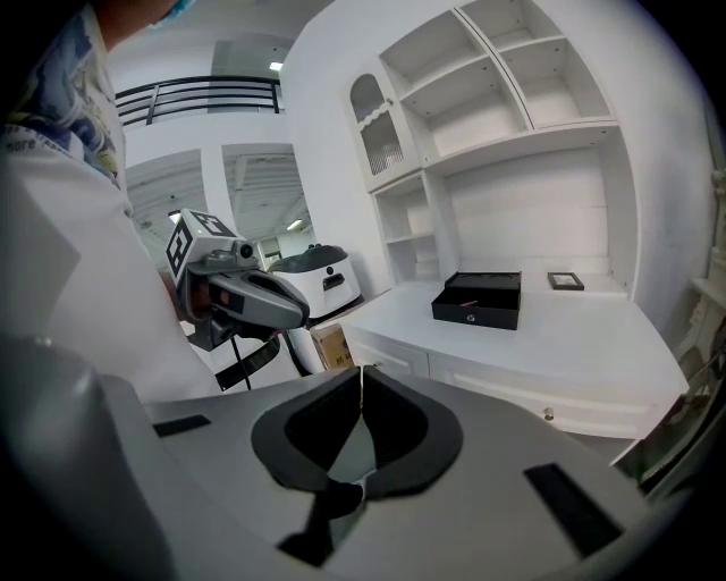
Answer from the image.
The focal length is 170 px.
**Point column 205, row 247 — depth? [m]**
Around 0.14 metres

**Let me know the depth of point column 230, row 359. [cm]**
Around 67 centimetres

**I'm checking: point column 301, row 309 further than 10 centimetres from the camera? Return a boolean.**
True

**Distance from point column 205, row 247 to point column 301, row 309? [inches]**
Around 5 inches

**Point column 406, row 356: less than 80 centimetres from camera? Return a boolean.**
True

